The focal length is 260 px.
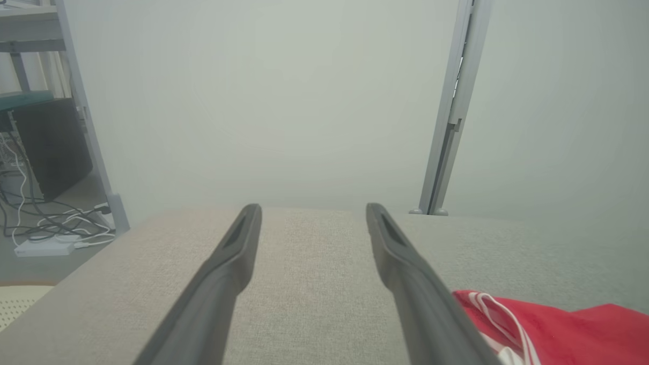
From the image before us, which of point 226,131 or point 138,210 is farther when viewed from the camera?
point 138,210

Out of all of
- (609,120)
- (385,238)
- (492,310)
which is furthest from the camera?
(609,120)

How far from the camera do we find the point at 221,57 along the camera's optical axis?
0.629m

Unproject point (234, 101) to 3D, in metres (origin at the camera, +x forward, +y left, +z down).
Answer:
(0.670, 0.232, -0.210)

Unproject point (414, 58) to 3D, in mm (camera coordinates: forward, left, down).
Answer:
(619, -213, -295)

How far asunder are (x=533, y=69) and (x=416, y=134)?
0.308m

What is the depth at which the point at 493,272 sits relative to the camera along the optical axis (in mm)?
325

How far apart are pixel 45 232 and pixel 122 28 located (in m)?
0.931

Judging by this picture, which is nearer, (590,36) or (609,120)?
(590,36)

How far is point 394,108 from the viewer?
66.5 cm

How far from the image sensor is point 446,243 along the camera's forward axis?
38.4cm

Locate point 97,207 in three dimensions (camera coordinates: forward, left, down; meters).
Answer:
(1.142, 1.021, 0.115)

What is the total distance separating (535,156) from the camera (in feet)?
2.293

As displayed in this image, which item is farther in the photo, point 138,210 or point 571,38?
point 138,210

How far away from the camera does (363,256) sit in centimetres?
35.0

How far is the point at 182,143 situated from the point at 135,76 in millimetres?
204

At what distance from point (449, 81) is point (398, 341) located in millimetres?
603

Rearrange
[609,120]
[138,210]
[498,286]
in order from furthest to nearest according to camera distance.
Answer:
[138,210] → [609,120] → [498,286]

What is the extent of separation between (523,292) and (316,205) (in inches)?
21.47

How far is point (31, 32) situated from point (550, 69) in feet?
4.481

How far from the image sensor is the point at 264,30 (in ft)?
1.982

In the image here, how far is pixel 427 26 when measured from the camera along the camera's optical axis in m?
0.592

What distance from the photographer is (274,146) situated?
2.341 ft
